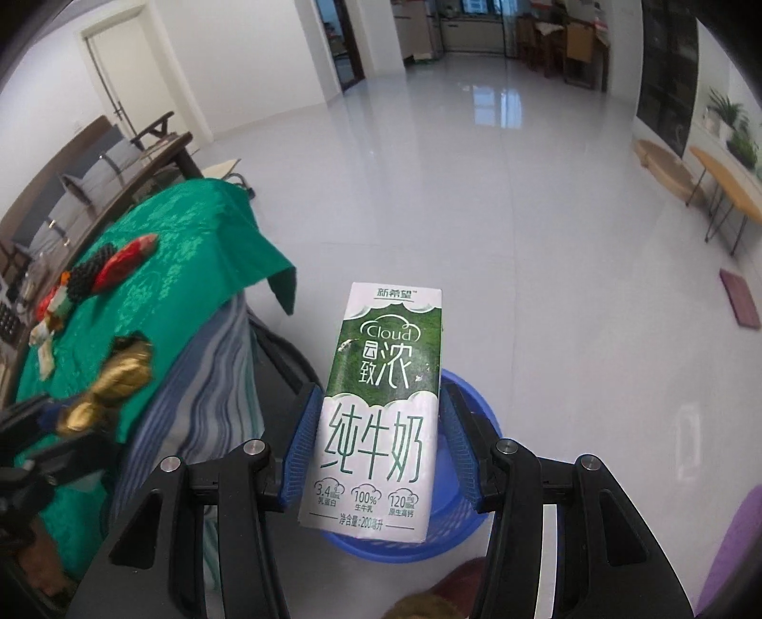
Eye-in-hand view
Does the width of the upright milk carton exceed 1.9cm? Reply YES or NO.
YES.

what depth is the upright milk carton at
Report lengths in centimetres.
11.1cm.

